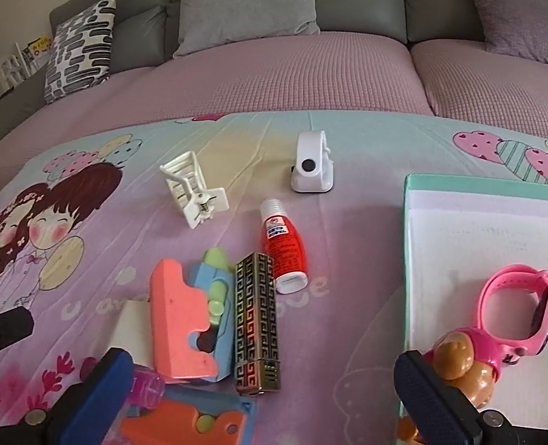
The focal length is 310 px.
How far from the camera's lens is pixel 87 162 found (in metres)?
0.39

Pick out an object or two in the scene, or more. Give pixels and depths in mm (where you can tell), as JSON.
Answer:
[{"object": "teal tray", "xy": [406, 267]}, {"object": "patterned lighter", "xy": [258, 323], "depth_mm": 157}, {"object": "white clip", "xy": [192, 193], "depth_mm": 225}, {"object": "pink watch", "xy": [520, 307], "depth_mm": 141}, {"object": "red bottle", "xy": [284, 249], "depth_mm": 195}]

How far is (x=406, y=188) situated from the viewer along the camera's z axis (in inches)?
7.46

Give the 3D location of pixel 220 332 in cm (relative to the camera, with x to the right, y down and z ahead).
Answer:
(-3.0, 6.1, 16.5)

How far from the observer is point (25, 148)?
703mm

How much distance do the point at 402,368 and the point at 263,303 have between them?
3.46 inches

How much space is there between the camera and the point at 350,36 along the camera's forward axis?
0.67m

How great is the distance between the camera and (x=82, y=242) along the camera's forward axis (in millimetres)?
268

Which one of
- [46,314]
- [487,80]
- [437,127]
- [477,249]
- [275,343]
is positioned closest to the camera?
[275,343]

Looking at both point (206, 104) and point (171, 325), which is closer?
point (171, 325)

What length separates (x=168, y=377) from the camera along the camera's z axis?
0.441ft

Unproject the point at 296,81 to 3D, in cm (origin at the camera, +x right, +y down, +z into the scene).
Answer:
(3.7, -21.9, 45.1)

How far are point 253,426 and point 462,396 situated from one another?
0.10 meters

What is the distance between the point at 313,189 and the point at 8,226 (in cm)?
41.5

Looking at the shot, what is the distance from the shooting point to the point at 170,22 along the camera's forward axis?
909mm

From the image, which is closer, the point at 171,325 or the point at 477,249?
the point at 171,325

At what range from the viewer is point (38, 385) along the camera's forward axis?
16.3 centimetres

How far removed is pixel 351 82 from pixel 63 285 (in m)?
0.45
